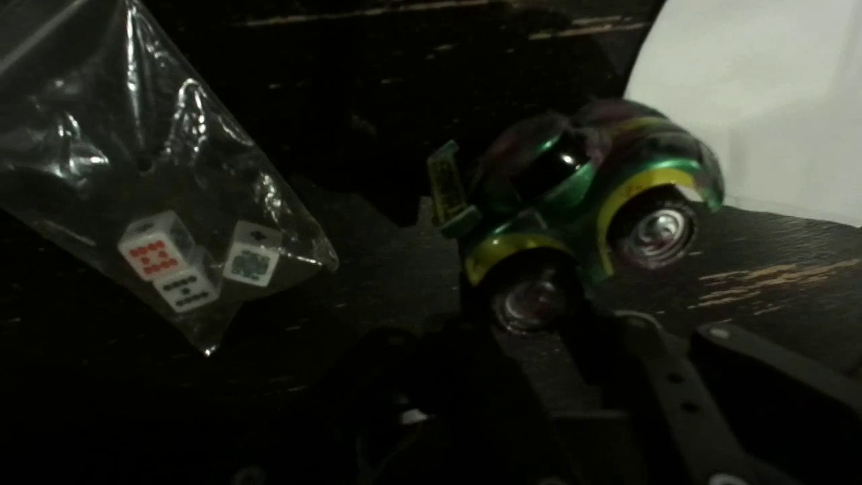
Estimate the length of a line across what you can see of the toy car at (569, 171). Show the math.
Physical size ≈ 5.1 cm
Opposite edges: (552, 112), (601, 280)
Size in the image = √((601 − 552)² + (280 − 112)²) = 175 px
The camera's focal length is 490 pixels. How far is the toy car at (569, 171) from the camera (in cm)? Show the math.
Distance from the camera = focal length × physical size ÷ size in the image = 490 × 5.1 ÷ 175 = 14.3 cm
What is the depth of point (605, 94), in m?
0.18
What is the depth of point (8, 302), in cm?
17.6
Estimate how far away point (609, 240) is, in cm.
13.7
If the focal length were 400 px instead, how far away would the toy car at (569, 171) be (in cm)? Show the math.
Distance from the camera = focal length × physical size ÷ size in the image = 400 × 5.1 ÷ 175 = 11.7 cm
